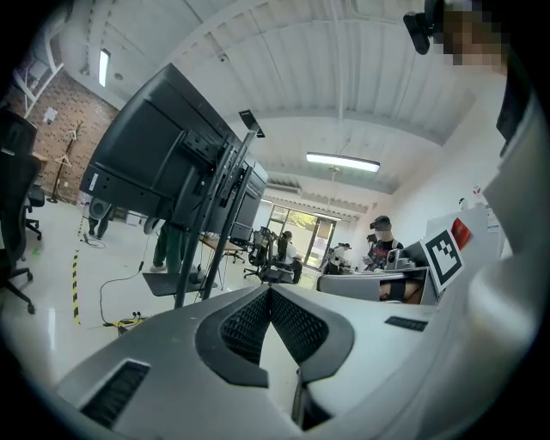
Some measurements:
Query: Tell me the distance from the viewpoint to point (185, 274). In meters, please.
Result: 0.56 metres.
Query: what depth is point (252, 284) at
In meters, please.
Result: 2.45 metres.
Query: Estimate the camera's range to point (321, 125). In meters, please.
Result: 1.78 metres.
